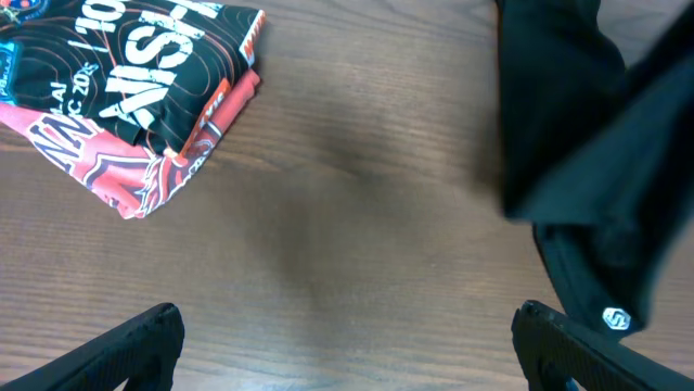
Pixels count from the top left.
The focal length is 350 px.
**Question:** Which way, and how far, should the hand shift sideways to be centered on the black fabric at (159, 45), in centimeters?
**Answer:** left by 15.6 cm

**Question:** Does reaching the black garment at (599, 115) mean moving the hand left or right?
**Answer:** right

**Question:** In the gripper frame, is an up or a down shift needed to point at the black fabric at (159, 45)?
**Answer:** up

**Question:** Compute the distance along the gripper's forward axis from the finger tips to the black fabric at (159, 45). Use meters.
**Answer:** 0.241 m

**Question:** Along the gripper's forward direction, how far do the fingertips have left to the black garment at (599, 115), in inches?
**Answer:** 12.9 in

